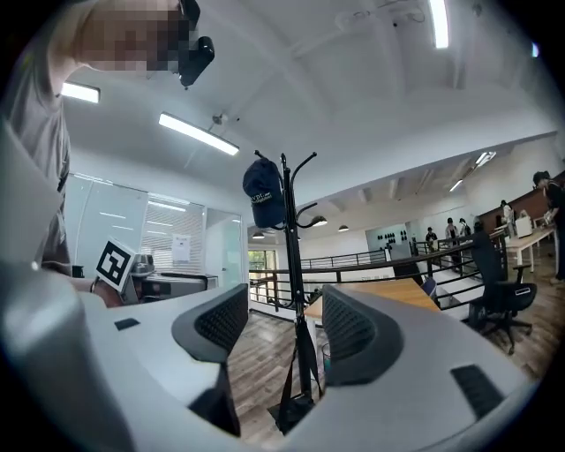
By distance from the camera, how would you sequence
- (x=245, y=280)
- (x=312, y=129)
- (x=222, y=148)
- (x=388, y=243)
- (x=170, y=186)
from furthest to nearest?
(x=388, y=243), (x=245, y=280), (x=312, y=129), (x=170, y=186), (x=222, y=148)

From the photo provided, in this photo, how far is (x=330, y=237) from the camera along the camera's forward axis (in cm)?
651.8

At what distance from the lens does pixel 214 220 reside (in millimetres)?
2880

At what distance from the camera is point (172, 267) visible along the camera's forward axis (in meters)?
1.857

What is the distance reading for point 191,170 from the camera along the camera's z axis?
2496 millimetres

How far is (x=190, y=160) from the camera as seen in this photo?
2.213 meters

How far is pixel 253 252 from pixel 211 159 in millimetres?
4156

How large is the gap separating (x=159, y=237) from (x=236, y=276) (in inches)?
73.63

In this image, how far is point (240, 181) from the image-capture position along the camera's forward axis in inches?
136.14

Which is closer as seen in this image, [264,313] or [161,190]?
[161,190]

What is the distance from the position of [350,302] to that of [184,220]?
2882 millimetres

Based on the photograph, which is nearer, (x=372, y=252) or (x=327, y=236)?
(x=372, y=252)

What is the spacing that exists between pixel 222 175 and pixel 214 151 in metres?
0.770

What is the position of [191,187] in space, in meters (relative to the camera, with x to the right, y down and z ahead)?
(-1.927, -0.737, 2.428)

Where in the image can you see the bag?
[296,410]

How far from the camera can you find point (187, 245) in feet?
7.076

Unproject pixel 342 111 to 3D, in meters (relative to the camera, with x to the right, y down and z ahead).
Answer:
(1.141, -2.128, 1.994)

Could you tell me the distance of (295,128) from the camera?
237.1 centimetres
